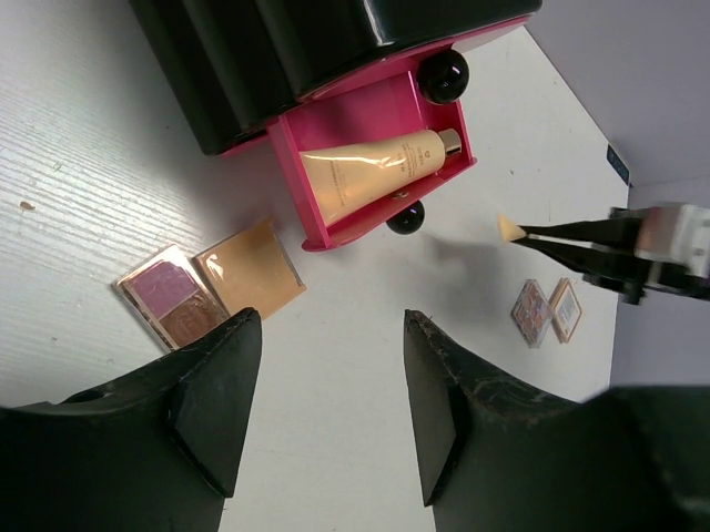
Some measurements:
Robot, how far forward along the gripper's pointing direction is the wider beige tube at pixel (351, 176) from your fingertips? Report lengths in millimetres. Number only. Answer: 140
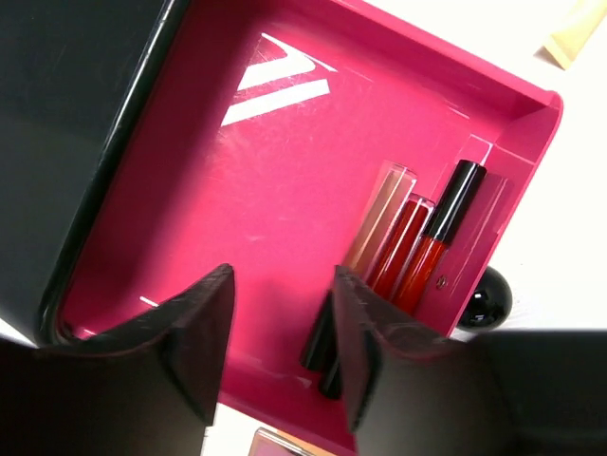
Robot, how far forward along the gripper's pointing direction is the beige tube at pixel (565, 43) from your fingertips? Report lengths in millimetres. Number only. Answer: 180
